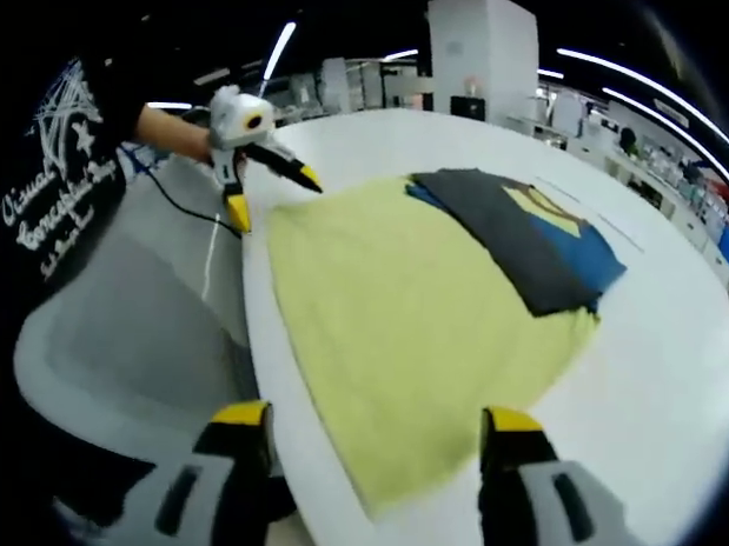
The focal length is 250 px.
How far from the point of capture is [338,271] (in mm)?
241

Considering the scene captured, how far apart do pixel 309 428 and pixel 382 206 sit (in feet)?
0.926

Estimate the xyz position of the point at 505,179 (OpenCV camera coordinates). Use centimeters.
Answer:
(26.2, -18.2, 38.8)

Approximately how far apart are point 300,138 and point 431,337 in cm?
103.0

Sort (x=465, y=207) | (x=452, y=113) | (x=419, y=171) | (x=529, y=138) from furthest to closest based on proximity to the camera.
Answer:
(x=452, y=113)
(x=529, y=138)
(x=419, y=171)
(x=465, y=207)

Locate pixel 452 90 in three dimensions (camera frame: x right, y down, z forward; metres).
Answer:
(1.085, -2.373, 2.382)

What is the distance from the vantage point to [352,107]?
5.029 meters

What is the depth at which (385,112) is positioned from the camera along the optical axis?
1.476 meters

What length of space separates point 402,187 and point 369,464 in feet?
1.204

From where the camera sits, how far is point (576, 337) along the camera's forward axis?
0.481 feet

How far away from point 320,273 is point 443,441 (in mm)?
183

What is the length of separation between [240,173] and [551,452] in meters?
0.392

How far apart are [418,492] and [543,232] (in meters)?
0.310

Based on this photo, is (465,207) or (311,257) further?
(465,207)

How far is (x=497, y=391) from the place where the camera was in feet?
0.436

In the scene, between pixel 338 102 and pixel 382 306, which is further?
pixel 338 102

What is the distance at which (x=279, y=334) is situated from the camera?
0.628ft

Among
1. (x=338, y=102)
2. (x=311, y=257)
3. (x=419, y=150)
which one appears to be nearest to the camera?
(x=311, y=257)

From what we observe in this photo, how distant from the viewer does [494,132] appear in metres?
0.828

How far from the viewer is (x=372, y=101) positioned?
197.62 inches

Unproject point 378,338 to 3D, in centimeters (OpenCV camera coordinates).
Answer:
(1.0, 4.8, 17.9)

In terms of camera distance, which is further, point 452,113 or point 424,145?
point 452,113

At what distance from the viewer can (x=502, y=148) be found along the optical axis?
1.969 ft
